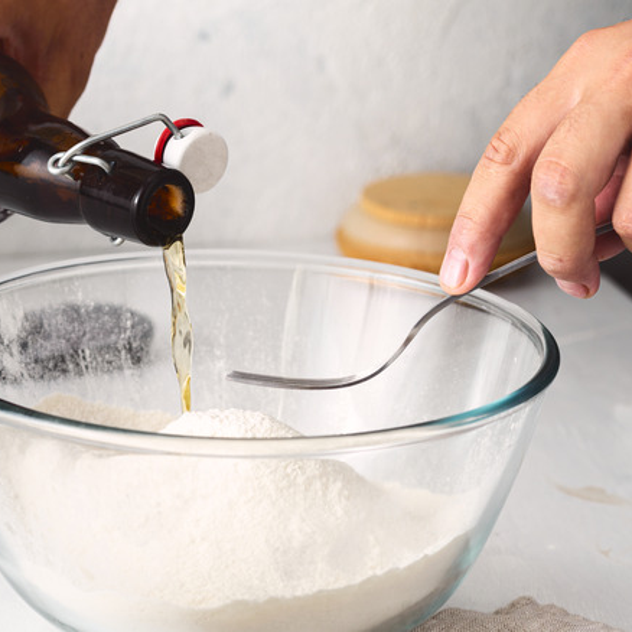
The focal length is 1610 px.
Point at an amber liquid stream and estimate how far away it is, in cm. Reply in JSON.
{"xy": [179, 318], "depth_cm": 60.8}
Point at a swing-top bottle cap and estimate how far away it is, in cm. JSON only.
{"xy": [194, 153], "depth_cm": 56.6}
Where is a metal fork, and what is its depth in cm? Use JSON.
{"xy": [401, 348], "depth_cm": 63.4}
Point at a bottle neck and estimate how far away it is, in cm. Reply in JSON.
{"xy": [104, 195], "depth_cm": 55.9}
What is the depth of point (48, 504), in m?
0.52
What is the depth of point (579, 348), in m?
0.89
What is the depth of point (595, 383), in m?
0.84
